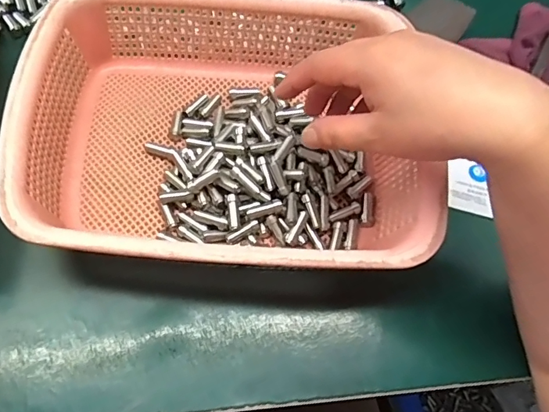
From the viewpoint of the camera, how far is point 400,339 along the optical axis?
0.345 m

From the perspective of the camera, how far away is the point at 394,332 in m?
0.348

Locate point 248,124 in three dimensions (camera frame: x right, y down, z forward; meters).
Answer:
(-0.023, -0.067, 0.368)

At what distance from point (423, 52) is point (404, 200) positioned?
11.9cm

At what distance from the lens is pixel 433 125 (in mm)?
238

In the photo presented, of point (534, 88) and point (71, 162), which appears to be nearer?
point (534, 88)

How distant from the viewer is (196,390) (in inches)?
11.99

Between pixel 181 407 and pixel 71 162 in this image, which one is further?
pixel 71 162

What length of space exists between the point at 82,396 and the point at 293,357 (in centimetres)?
14.7

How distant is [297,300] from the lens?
359mm

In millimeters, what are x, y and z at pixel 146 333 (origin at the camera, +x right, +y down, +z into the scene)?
(-92, 90, 310)

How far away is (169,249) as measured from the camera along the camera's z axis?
0.268 metres

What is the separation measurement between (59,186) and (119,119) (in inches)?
3.16

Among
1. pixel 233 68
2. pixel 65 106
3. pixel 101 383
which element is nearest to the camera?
pixel 101 383

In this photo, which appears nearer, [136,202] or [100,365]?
[100,365]

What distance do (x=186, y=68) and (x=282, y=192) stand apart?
0.490ft

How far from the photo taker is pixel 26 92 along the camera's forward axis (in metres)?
0.284

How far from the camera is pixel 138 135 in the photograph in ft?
1.207

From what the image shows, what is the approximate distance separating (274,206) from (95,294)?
0.485ft

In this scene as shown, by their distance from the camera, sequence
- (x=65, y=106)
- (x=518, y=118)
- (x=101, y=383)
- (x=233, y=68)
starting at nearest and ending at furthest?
(x=518, y=118) < (x=101, y=383) < (x=65, y=106) < (x=233, y=68)

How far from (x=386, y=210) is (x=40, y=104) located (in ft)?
0.874

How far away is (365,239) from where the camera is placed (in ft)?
1.189

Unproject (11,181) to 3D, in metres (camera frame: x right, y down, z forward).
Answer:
(-0.166, -0.015, 0.262)
